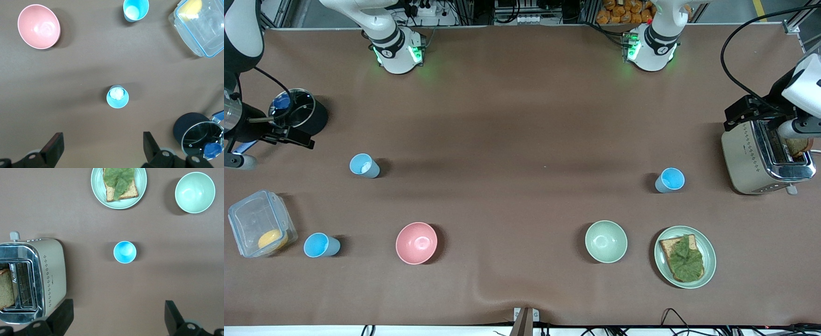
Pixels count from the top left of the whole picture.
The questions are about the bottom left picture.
Query: Determine if the end effector, advanced 60 centimetres along its pointing direction, would still be short of the toaster at pixel (32, 280).
Result: no
Query: sideways offset the toaster at pixel (32, 280) vs gripper
No need to be exact.
Result: left 28 centimetres
